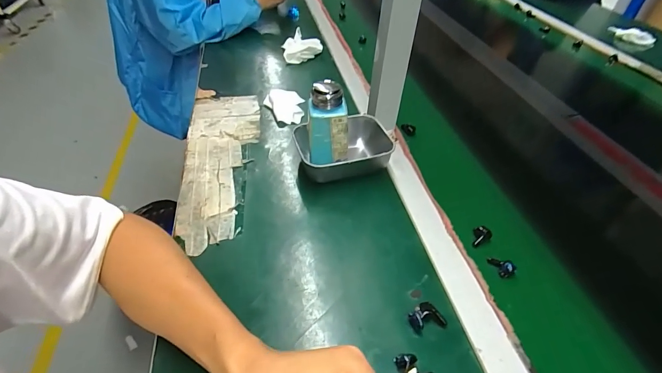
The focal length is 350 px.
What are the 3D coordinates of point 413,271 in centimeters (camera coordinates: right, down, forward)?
(9.4, 9.7, 39.7)

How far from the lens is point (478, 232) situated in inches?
17.05

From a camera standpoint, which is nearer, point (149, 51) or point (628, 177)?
point (628, 177)

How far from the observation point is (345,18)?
1.078 meters

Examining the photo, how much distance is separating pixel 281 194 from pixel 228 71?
1.535 ft

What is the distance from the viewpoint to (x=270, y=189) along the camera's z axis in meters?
0.488

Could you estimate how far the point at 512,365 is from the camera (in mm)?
325

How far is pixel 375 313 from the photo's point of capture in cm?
36.0

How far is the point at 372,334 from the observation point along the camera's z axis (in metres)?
0.346

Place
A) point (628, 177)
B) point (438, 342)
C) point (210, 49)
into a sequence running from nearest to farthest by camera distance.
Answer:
point (438, 342) < point (628, 177) < point (210, 49)

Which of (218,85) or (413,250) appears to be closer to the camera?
(413,250)

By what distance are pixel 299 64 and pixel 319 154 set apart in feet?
1.297

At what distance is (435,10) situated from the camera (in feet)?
3.652

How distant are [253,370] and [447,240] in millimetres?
283

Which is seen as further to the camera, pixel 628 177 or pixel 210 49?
pixel 210 49

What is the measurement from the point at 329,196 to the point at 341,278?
129 millimetres

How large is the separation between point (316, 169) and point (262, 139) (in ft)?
0.526

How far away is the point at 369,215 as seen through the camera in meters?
0.452

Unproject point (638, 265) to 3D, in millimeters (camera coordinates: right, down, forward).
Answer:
(866, 223, 977)

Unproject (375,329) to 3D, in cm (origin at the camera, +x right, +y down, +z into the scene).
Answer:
(4.4, 14.4, 34.9)

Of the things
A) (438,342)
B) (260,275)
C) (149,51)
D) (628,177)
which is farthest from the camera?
(149,51)

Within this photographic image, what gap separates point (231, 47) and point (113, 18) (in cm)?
33.9

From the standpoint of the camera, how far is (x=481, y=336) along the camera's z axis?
0.343 m
